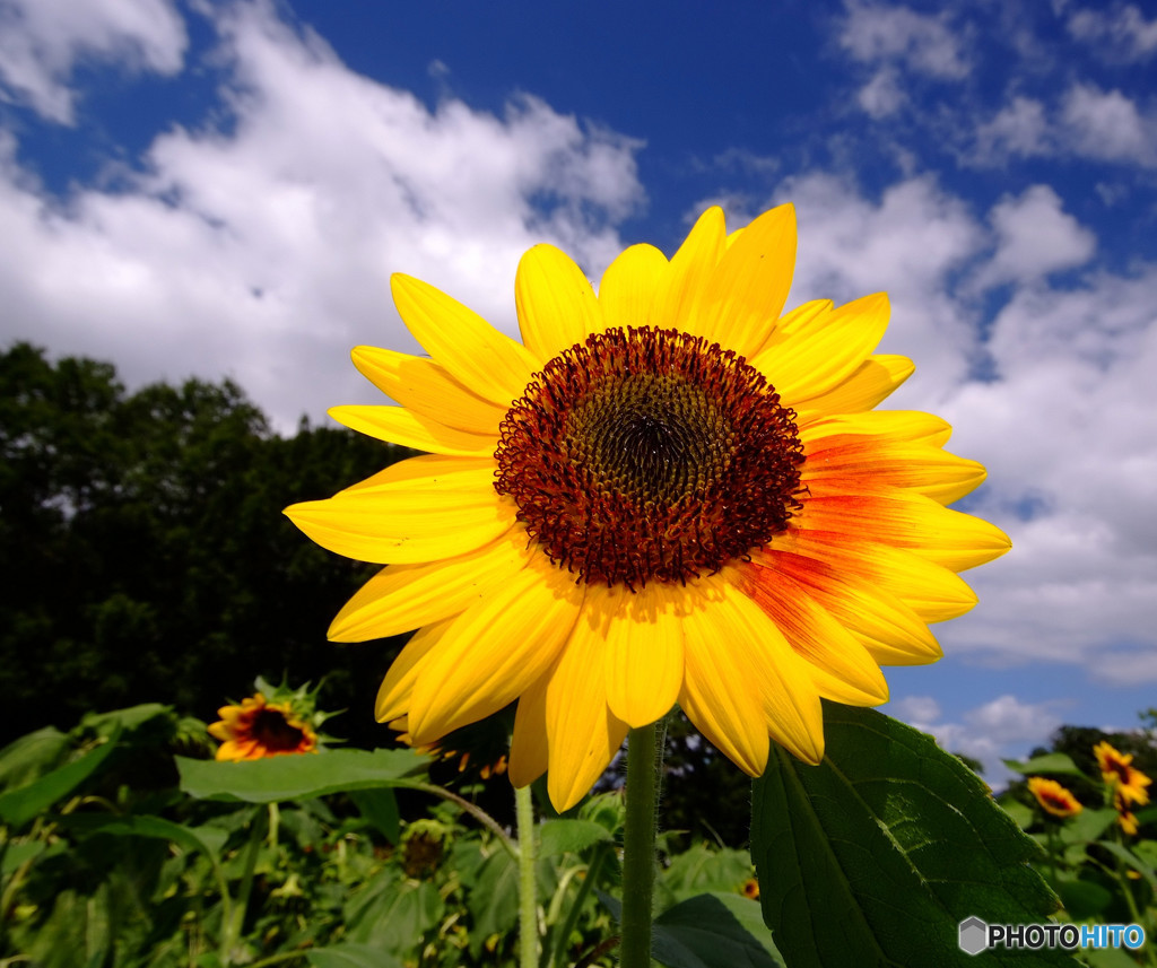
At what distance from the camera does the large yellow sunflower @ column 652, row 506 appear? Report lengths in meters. about 0.205m
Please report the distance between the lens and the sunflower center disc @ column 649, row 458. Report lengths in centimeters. about 21.5cm
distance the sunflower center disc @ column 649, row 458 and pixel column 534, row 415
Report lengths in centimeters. about 2.9cm
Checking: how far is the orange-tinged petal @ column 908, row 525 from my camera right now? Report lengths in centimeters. about 19.3cm
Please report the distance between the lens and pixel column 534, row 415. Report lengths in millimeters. about 223mm
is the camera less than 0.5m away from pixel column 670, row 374 yes
